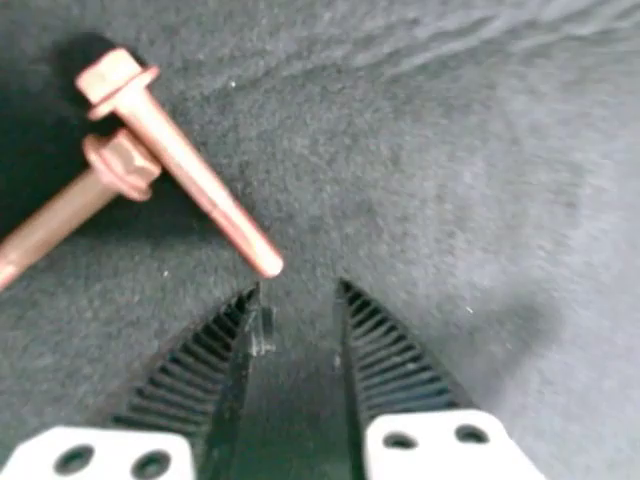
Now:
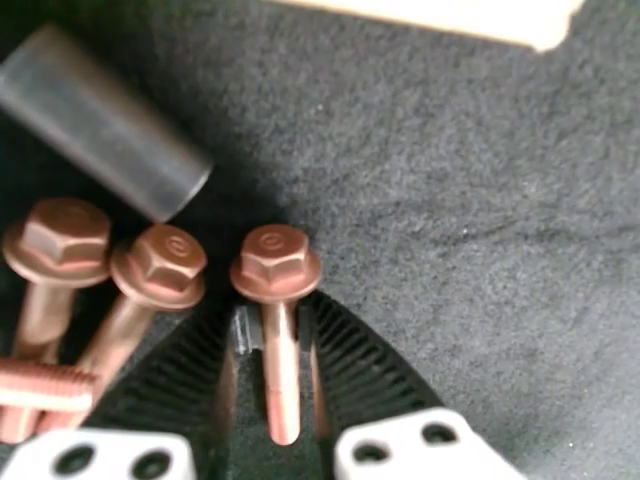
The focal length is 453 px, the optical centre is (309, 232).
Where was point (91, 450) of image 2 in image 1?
on the gripper
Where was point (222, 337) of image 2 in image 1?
on the gripper
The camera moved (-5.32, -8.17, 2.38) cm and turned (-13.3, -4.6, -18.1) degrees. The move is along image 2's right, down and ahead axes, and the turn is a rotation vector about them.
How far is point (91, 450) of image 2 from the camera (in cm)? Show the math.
Same point in image 1: it moves with the camera, so can't triangulate
Depth ≈ 7.3 cm
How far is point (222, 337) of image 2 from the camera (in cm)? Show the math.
Same point in image 1: it moves with the camera, so can't triangulate
Depth ≈ 10.5 cm
